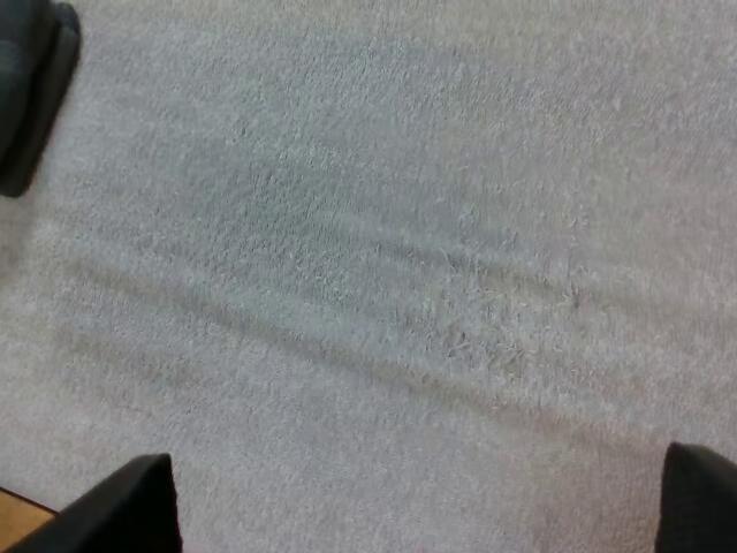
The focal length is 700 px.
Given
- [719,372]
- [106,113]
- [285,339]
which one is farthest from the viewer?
[106,113]

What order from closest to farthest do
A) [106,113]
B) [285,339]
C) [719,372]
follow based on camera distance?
[719,372] < [285,339] < [106,113]

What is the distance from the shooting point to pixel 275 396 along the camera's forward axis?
0.431 metres

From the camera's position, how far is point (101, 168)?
1.710ft

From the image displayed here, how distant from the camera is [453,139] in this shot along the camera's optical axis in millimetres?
441

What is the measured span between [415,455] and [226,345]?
143 millimetres

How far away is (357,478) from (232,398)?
0.318ft

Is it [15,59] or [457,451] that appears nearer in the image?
[457,451]

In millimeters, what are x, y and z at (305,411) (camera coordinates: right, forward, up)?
(-43, 422, -75)

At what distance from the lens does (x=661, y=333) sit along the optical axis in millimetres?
372

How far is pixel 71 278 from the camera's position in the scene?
0.503 meters

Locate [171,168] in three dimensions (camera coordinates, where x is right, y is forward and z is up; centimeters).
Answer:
(-14.7, 50.2, 8.5)

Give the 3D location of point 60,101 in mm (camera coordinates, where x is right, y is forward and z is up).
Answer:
(-247, 552, 145)

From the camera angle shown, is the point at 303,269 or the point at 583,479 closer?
the point at 583,479

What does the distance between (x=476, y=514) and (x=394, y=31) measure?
1.030ft

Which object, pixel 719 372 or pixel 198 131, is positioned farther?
pixel 198 131

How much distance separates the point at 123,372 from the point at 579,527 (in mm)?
300

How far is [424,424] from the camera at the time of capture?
398 millimetres

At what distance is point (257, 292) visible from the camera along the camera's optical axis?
454 millimetres

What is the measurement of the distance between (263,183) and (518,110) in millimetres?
174

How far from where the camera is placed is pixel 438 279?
1.370 feet

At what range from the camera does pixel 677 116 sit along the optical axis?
402 millimetres

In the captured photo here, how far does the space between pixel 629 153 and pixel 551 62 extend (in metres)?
0.079
